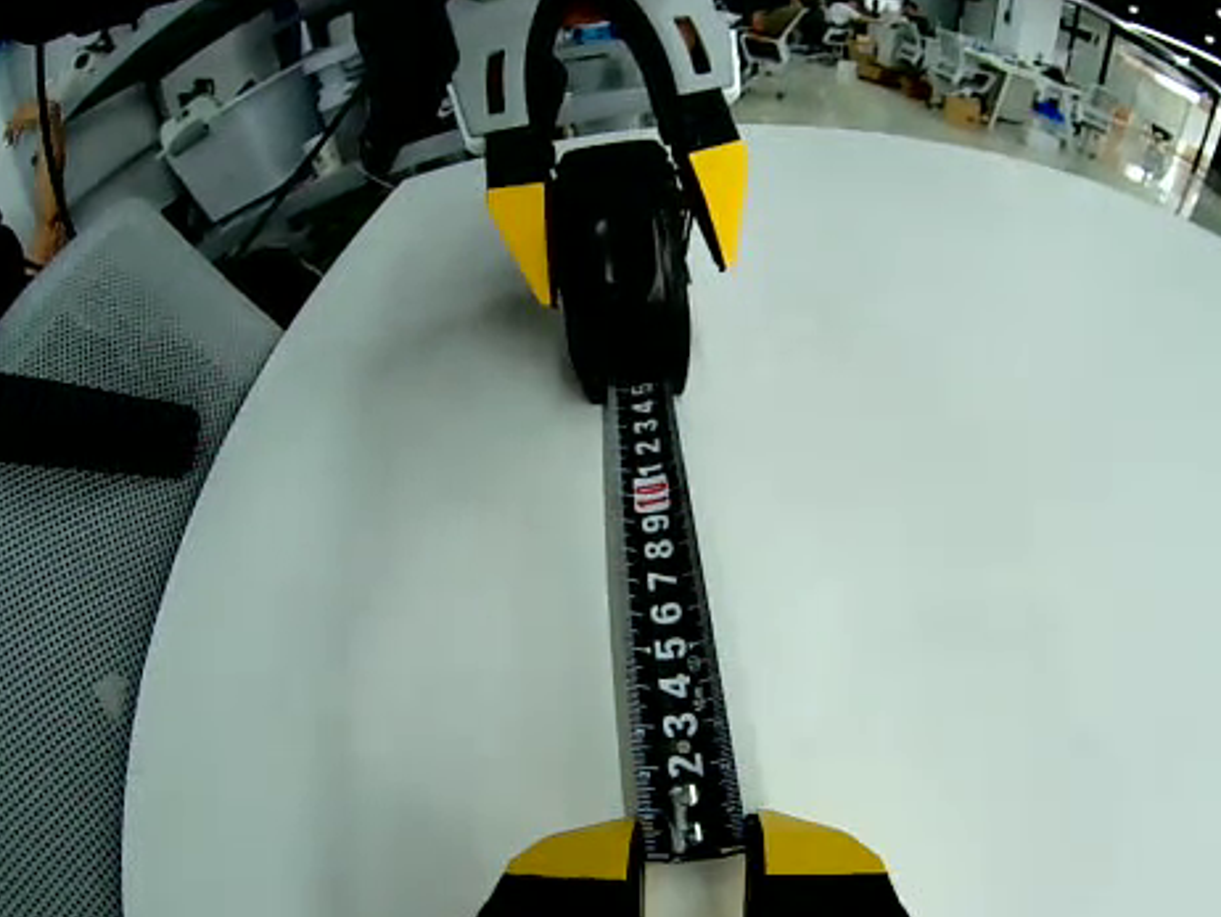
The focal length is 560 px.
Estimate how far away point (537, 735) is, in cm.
13.7
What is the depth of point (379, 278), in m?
0.281
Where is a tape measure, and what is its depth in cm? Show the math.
Pixel: (675, 696)
Endpoints: (621, 629), (710, 615)
Span in pixels = sqrt((710 - 621)^2 + (629 - 615)^2) = 90 px
Actual span ≈ 2.3 cm
Depth = focal length * actual span / span in pixels = 560 * 2.3 / 90 = 14.3 cm
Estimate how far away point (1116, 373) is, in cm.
21.3
